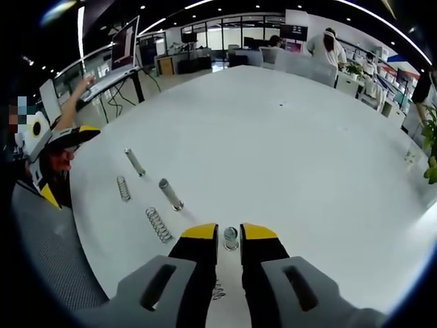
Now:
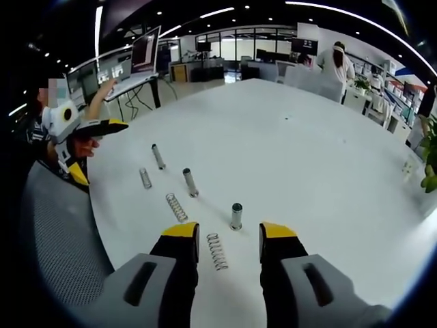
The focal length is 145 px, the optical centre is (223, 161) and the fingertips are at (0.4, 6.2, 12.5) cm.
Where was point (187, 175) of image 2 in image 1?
[165, 187]
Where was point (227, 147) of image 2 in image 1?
[215, 143]
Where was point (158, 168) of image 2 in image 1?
[137, 174]
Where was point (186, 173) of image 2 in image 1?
[164, 185]
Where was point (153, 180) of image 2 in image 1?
[133, 190]
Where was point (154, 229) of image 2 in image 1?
[137, 250]
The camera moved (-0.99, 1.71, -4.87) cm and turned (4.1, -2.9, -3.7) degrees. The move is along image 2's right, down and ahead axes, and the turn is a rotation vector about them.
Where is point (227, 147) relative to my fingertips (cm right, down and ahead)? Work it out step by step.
In image 1: (215, 143)
Lens distortion: small
Without the rotation = (215, 143) rotated by (-4.1, 2.9, 3.7) degrees = (223, 153)
Shift in y = 153 - 147 = 6 px, too small to triangulate
Estimated depth ~ 33.4 cm
Right of the camera = (x - centre x) * depth / focal length = (227 - 223) * 33.4 / 145 = 0.9 cm
Down from the camera = (y - centre y) * depth / focal length = (147 - 161) * 33.4 / 145 = -3.2 cm
Offset = (right, down, depth) - fingertips = (0.9, -3.2, 33.4) - (0.4, 6.2, 12.5) = (0.5, -9.4, 20.9) cm
If I closed now, would that point be between the fingertips? no
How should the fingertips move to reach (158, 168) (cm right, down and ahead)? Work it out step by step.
In image 1: (137, 174)
Lens distortion: too large to triangulate
Estimated depth ~ 28.8 cm
Right of the camera ~ -14.2 cm
Down from the camera ~ 1.6 cm
Offset = (right, down, depth) - fingertips = (-14.2, 1.6, 28.8) - (0.4, 6.2, 12.5) = (-14.6, -4.6, 16.3) cm
If I closed now, would that point be between the fingertips? no
